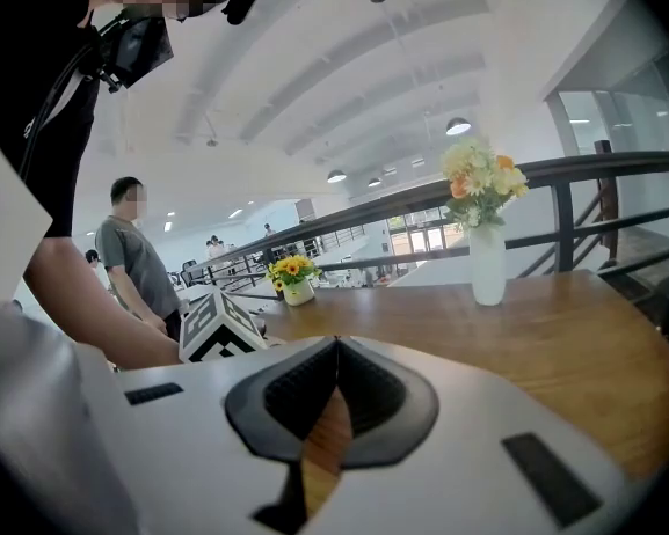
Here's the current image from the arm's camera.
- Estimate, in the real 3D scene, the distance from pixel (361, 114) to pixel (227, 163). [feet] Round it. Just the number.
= 11
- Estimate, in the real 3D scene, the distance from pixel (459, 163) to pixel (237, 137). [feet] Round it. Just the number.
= 16
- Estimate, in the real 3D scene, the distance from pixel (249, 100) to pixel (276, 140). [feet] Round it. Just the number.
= 5
